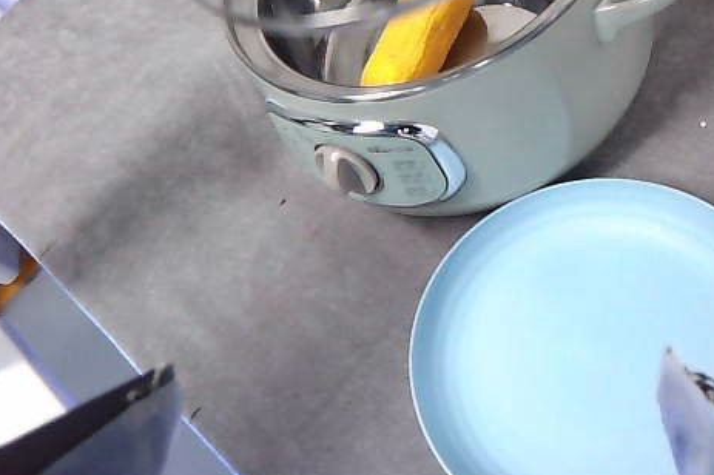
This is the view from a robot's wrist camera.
To widen the gap between the yellow corn seen at (417, 23) and the steamer seen at (537, 97) by nudging only the steamer seen at (537, 97), which side of the steamer seen at (537, 97) do you touch, left or right, in the camera's view?
Left.
Which side of the frame, right or left, would you cut away to lose the yellow corn seen at (417, 23) while keeping the steamer seen at (537, 97)?
Left.
If the photo were rotated 90 degrees clockwise, which would be further right: the yellow corn seen at (417, 23) or the steamer seen at (537, 97)?
The yellow corn.
